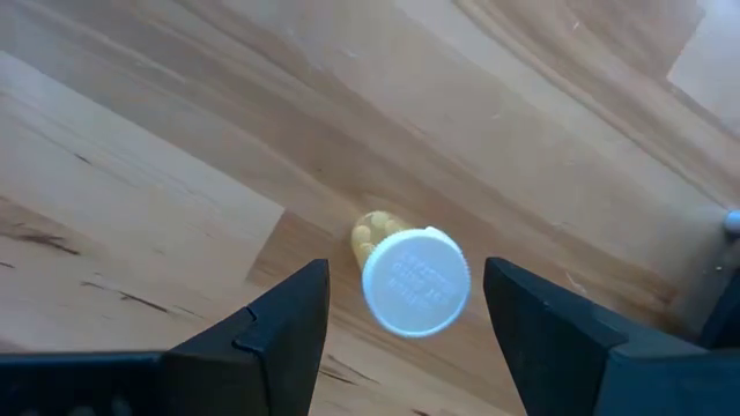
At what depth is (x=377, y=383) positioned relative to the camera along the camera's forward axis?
158 mm

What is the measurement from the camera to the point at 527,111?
0.155 metres

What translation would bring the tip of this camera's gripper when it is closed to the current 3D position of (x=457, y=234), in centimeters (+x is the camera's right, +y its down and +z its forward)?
(2.3, -0.8, 4.7)

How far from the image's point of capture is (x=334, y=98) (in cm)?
14.2

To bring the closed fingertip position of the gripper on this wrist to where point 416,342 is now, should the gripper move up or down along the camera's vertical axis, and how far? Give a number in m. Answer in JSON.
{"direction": "down", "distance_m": 0.038}

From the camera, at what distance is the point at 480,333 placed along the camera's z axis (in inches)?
6.43

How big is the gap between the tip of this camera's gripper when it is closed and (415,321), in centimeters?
1.8

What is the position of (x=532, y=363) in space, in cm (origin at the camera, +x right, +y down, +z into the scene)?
(3.3, 3.4, 8.1)

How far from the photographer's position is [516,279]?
0.293 ft

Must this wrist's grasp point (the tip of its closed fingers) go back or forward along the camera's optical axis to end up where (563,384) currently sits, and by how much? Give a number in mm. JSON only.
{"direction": "back", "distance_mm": 39}

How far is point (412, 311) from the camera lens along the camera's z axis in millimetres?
94

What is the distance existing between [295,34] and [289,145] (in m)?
0.040

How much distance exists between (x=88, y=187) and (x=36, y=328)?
0.179 feet

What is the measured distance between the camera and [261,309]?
73 mm

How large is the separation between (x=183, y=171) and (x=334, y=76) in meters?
0.066

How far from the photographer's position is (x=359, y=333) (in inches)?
6.06

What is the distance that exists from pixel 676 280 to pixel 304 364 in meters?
0.186

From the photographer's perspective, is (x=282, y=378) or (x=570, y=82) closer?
(x=282, y=378)

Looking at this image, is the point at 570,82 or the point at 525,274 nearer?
the point at 525,274

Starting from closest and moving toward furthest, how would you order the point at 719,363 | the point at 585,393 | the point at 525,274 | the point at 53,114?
the point at 719,363
the point at 585,393
the point at 525,274
the point at 53,114

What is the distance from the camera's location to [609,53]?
0.158m

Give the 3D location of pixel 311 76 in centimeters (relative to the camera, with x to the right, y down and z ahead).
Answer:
(-2.5, -4.9, 14.0)

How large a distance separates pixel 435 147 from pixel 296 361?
102mm

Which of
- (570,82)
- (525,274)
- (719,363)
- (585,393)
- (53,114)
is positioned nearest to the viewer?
(719,363)

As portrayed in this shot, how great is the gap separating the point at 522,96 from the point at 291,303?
128mm

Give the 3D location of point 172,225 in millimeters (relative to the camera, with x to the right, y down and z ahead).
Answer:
(-76, 6, 137)

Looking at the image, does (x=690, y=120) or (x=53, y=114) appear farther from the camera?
(x=690, y=120)
